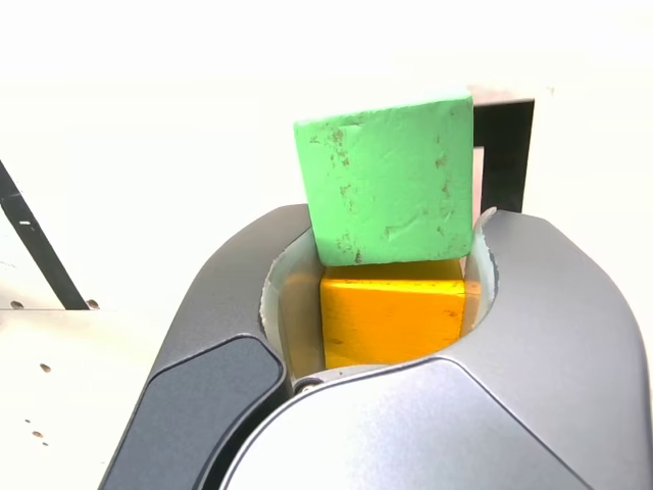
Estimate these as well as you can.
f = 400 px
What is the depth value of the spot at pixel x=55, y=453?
15.7 inches

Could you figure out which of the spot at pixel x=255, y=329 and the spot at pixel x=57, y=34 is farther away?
the spot at pixel x=57, y=34

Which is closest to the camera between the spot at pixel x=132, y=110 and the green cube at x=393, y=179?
the green cube at x=393, y=179

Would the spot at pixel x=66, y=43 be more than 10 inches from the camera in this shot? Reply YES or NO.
NO

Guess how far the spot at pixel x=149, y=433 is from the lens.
2.4 inches

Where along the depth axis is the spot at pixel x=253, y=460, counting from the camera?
2.1 inches

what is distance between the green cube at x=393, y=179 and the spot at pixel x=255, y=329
1.7 inches

